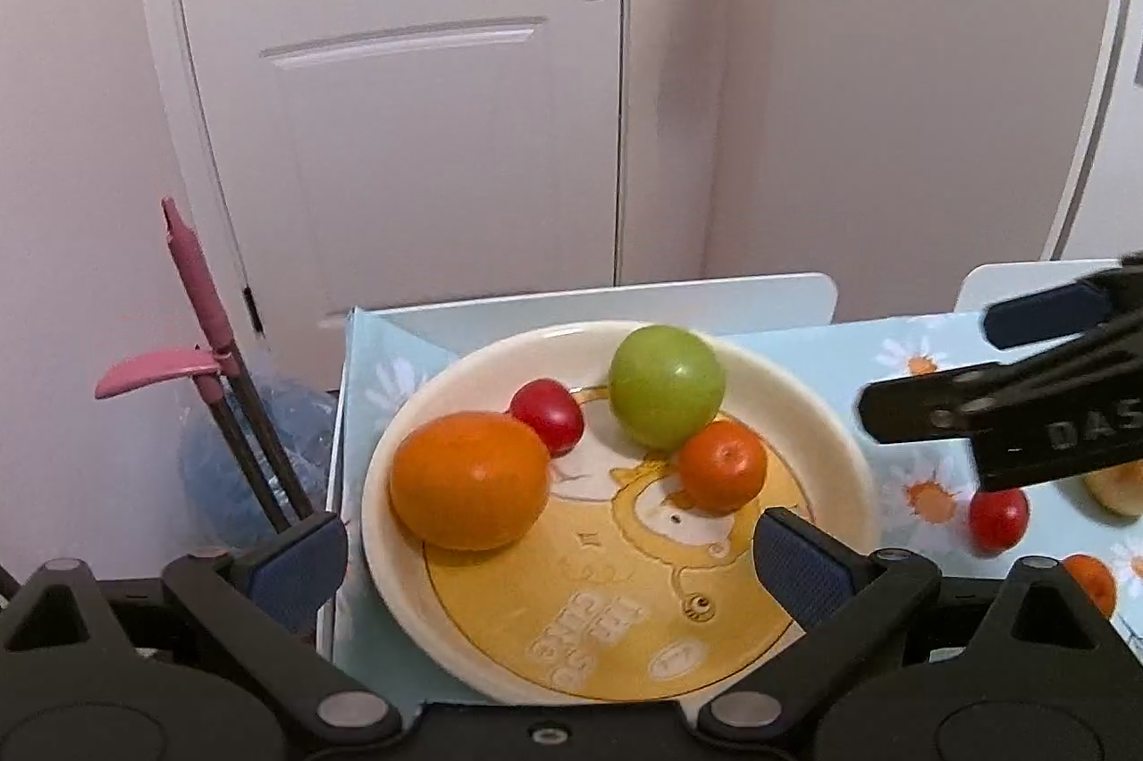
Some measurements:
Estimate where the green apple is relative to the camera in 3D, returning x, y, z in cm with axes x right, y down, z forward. (4.7, 0.4, 27.1)
